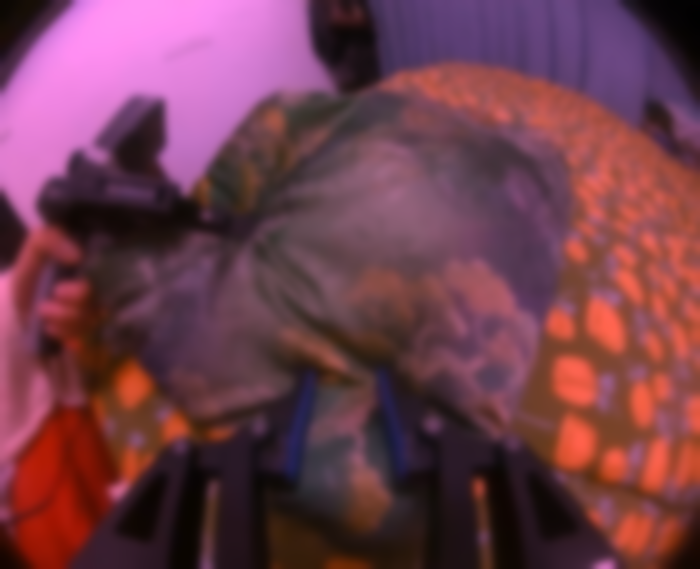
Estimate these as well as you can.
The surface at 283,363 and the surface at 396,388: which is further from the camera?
the surface at 283,363
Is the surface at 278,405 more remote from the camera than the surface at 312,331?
no
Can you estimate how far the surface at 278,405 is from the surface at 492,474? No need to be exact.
0.08 m
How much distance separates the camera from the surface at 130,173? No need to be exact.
0.15 m
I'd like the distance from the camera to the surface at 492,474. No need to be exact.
0.07 m
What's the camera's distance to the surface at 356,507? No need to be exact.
0.08 m
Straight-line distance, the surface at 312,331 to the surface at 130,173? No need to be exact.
0.20 m
